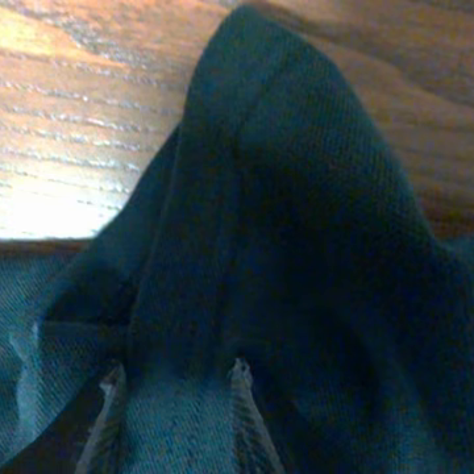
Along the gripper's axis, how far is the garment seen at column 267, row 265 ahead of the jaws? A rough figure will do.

2 centimetres

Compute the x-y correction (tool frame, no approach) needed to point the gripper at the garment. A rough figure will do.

Right by 2 centimetres and up by 2 centimetres

